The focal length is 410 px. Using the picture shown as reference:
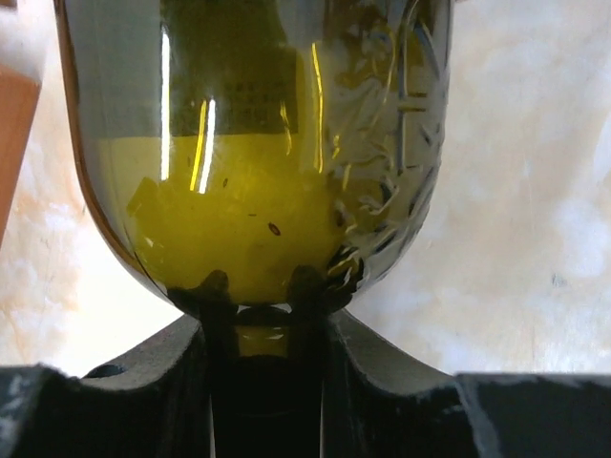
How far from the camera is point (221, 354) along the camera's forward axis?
0.082m

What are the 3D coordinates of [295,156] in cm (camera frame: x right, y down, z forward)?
(-0.2, -1.3, 7.4)

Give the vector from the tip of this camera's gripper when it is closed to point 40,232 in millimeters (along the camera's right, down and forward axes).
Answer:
(-123, -20, 54)

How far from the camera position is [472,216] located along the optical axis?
0.478 feet

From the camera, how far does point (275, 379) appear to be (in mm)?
92

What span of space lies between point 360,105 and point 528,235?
0.311 feet

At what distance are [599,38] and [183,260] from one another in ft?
0.465

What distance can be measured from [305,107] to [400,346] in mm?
112

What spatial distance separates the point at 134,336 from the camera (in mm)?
190

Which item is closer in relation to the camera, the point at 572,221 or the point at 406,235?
the point at 406,235

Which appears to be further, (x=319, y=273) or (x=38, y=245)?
(x=38, y=245)

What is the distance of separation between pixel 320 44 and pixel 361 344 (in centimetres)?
6.0

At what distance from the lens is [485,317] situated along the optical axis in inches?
5.79

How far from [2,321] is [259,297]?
0.210 m

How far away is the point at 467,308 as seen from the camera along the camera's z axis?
149 mm

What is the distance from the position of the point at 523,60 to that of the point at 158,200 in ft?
0.415

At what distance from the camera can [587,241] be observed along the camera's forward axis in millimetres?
137

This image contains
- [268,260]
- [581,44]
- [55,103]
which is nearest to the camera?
[268,260]

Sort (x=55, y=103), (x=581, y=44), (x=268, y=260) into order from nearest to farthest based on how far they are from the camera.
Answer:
(x=268, y=260)
(x=581, y=44)
(x=55, y=103)

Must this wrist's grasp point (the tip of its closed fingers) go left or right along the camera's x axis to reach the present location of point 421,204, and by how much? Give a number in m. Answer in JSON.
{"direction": "right", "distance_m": 0.039}

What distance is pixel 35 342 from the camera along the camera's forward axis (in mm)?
210

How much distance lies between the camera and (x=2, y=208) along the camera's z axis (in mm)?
203

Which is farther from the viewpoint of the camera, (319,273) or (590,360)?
(590,360)

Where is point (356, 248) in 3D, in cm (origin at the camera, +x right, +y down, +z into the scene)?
(1.0, 0.4, 8.4)

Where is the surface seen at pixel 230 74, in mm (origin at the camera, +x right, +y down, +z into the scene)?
(-13, -26, 69)

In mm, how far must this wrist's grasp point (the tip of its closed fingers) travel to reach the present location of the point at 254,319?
63

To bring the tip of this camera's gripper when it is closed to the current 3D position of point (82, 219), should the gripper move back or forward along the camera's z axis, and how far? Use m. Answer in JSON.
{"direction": "forward", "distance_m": 0.046}
